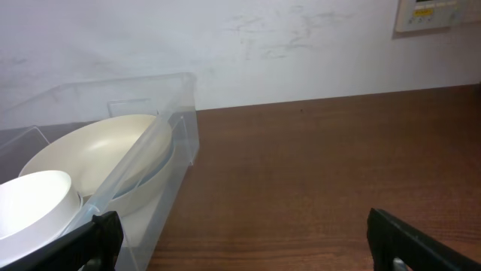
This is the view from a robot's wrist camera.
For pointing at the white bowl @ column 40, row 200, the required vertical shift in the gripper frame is down.
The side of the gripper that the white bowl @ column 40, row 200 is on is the left.
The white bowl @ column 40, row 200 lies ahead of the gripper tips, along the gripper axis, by 8 cm.
